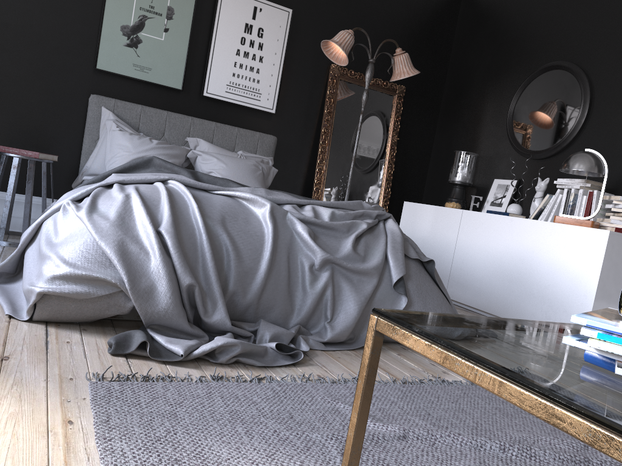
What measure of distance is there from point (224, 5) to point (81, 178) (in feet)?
7.05

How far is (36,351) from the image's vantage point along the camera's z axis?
2.01m

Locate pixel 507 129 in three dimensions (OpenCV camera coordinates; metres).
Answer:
(1.99, -1.16, 5.46)

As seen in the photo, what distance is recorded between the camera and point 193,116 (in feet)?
17.2

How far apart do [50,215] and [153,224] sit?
1.99 ft

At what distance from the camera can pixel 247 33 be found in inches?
208

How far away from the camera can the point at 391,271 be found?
3023mm

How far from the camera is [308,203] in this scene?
3.23 m

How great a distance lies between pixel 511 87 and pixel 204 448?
5165 mm

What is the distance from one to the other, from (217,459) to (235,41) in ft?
15.1

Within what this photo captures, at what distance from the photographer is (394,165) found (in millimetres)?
6347

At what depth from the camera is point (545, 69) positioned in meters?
5.13

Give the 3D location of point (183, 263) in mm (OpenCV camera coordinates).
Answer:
(-569, 86, 2395)

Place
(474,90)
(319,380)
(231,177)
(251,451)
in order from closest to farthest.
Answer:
(251,451), (319,380), (231,177), (474,90)

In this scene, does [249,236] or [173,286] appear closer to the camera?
[173,286]

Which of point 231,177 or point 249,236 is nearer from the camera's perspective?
point 249,236

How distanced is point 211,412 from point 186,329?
68cm

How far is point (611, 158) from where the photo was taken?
4478mm

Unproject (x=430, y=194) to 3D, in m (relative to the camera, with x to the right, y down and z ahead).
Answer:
(1.44, -0.59, 6.48)

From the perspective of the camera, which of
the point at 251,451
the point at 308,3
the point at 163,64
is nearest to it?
the point at 251,451

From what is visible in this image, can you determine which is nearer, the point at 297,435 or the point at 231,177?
the point at 297,435

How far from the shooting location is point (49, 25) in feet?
15.1

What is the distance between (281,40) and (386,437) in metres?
4.60
